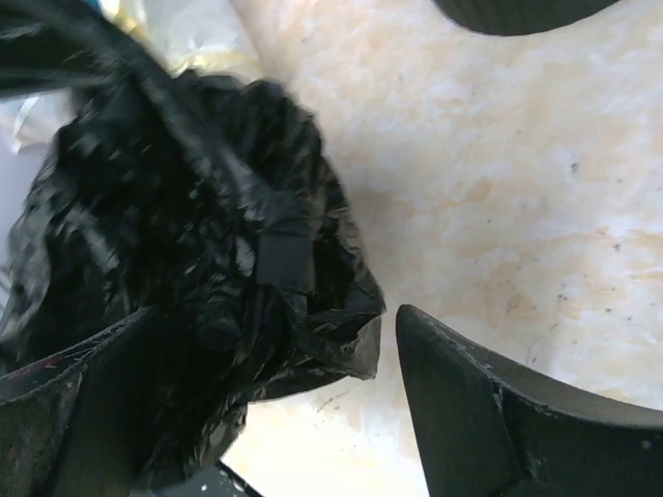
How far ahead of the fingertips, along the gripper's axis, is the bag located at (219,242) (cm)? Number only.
1.4
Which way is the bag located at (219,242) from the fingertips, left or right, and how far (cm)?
left 1.9
